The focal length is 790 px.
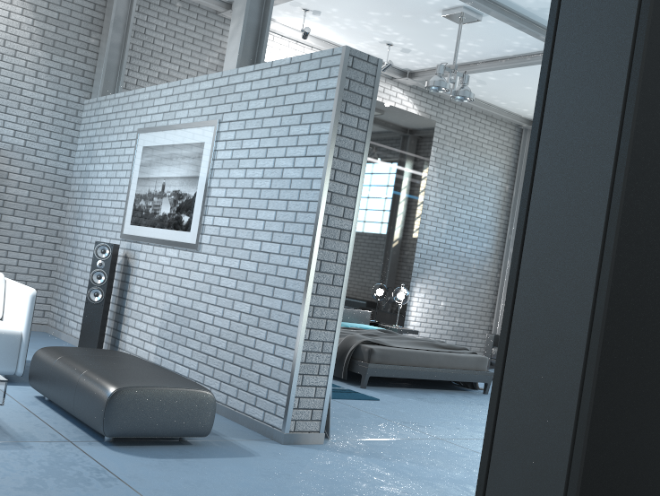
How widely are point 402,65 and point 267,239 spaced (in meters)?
6.07

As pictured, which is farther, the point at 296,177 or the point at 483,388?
the point at 483,388

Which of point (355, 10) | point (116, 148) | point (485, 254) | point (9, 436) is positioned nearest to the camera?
point (9, 436)

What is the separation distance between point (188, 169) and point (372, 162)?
479 cm

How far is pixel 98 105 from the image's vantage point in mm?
8182

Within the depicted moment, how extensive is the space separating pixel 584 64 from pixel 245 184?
526 centimetres

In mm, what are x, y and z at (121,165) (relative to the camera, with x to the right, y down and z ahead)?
(-1961, -774, 7498)

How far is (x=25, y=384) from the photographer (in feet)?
18.0

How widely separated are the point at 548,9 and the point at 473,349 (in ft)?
20.1

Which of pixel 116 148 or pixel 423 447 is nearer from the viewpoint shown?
pixel 423 447

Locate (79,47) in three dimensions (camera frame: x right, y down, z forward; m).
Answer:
(-2.65, -2.11, 8.46)

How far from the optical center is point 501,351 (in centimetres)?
50

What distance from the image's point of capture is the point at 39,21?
8198 millimetres

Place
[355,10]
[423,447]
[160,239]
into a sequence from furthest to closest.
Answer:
[355,10] → [160,239] → [423,447]

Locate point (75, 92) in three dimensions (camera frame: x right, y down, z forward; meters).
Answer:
(-2.70, -1.64, 8.47)

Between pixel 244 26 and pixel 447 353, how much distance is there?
433cm

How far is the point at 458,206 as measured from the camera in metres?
12.1

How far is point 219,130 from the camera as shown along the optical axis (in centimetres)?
609

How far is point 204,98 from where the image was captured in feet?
20.9

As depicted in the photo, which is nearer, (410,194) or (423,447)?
(423,447)

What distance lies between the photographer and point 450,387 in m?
9.14

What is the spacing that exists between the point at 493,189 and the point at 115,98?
6.69 meters

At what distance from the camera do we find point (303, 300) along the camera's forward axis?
4.92 meters
